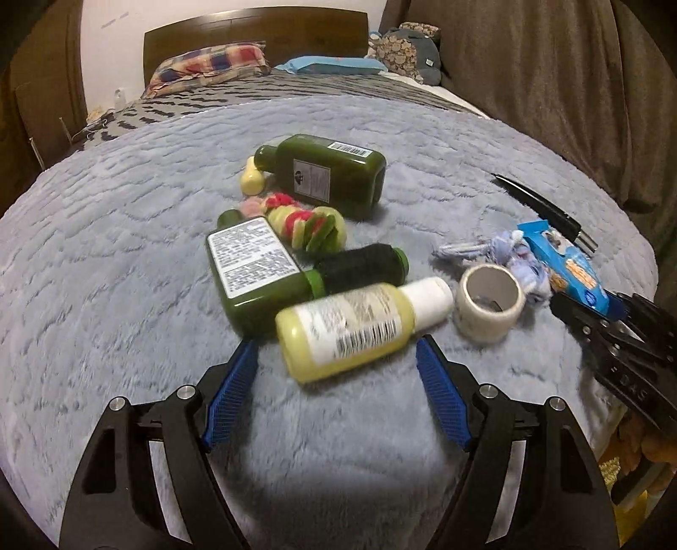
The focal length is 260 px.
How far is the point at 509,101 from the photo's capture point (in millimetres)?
688

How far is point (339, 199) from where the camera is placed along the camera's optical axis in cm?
17.8

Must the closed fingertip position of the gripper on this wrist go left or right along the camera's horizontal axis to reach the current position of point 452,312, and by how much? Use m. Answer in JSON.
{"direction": "right", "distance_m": 0.060}

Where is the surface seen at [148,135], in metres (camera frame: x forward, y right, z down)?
(0.334, -0.351, -0.253)

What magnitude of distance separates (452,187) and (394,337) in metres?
0.188

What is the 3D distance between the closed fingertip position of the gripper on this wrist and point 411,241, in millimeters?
83

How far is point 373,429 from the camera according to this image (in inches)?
3.56

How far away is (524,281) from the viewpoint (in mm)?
105

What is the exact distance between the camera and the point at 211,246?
0.124m

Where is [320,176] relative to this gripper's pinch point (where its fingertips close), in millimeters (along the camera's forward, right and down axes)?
(42, -12, -101)

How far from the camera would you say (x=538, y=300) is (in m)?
0.104

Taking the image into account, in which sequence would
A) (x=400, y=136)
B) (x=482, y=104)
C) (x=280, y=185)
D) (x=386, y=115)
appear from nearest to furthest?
(x=280, y=185) < (x=400, y=136) < (x=386, y=115) < (x=482, y=104)

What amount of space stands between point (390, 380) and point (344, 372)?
0.80 inches

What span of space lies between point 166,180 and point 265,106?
0.300 metres

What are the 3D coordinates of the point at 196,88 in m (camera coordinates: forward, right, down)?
(0.871, -0.677, -0.877)

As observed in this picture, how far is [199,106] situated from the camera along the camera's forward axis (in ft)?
1.864

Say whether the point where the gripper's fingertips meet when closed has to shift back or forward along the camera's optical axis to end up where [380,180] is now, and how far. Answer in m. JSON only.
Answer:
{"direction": "forward", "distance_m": 0.043}

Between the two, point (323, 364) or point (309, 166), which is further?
point (309, 166)

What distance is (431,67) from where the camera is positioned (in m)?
1.072

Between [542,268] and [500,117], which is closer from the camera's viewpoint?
[542,268]

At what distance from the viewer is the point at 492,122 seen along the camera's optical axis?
0.594 meters

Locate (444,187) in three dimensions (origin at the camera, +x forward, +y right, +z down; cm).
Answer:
(22.4, 10.0, -8.1)

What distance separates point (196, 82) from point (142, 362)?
1.357 metres

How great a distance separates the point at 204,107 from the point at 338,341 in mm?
773

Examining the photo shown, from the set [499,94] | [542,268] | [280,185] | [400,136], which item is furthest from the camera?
[499,94]

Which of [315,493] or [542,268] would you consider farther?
[542,268]

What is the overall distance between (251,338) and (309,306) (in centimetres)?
3.4
